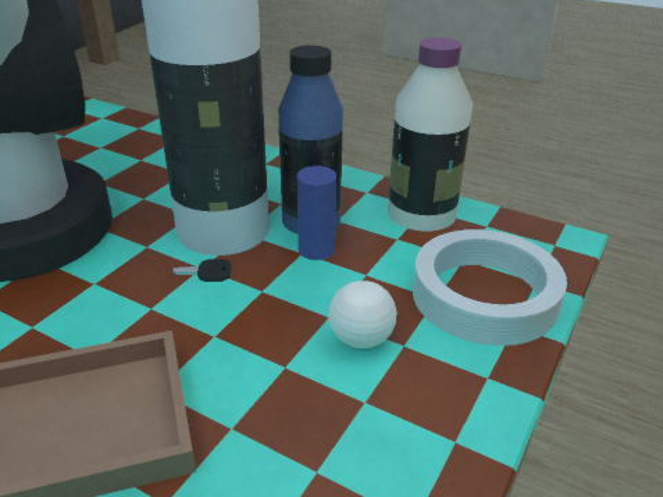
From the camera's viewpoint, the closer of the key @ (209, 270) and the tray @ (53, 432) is the tray.
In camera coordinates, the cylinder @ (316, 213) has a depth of 18 inches.
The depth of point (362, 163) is 92 inches.
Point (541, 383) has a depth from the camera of 15 inches.
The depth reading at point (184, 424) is 13 inches.
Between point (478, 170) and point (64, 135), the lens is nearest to point (64, 135).
